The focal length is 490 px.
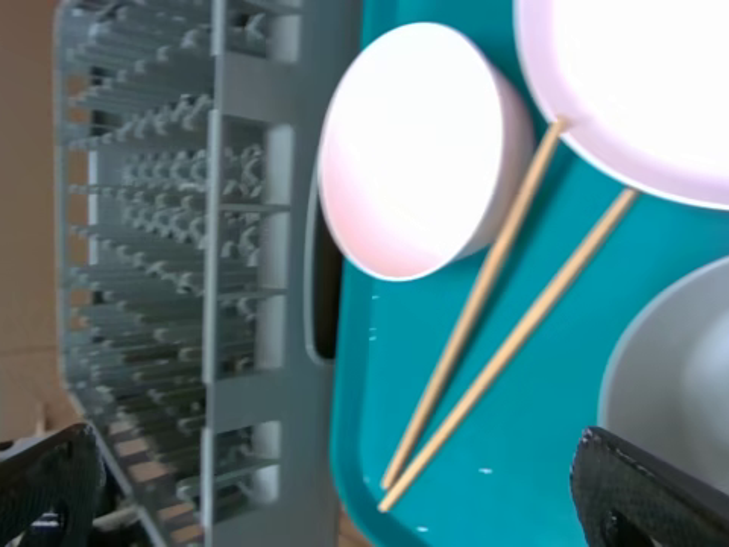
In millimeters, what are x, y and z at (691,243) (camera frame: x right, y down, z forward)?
(123, -11, 193)

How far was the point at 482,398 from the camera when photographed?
0.871 feet

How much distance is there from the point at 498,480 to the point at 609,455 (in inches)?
7.57

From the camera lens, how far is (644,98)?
0.20 m

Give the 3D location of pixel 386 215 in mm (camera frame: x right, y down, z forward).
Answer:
(12, -34, 287)

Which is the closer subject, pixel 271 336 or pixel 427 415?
pixel 427 415

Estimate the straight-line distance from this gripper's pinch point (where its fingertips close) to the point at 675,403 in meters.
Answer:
0.15

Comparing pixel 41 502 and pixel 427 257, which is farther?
pixel 427 257

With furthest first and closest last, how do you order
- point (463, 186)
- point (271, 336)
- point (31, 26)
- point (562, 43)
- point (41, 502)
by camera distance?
point (31, 26), point (271, 336), point (463, 186), point (562, 43), point (41, 502)

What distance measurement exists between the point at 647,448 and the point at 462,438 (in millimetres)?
113

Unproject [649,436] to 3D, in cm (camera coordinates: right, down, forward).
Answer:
(9.9, 5.7, 17.7)

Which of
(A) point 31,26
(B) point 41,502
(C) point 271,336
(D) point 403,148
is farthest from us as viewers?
(A) point 31,26

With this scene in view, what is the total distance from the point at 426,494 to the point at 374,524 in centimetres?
4.7

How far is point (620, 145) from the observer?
198mm

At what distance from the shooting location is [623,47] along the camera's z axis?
0.666 ft

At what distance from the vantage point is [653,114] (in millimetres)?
196

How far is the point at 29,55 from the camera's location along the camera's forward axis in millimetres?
696

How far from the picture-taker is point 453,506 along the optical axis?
0.926 feet

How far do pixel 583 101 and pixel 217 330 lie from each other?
220mm

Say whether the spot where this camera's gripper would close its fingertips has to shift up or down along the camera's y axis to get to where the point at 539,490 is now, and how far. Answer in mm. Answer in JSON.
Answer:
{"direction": "down", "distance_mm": 70}

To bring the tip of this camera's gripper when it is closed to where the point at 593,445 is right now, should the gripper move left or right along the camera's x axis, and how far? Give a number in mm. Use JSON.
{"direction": "right", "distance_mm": 47}

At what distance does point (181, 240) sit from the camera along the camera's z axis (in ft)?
1.70

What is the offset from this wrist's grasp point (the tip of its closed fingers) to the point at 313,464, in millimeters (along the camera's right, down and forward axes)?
(-30, 99, 249)

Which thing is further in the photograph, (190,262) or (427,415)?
(190,262)

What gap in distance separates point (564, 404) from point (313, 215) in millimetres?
177

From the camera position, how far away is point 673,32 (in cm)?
19.2

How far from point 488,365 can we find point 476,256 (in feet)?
0.19
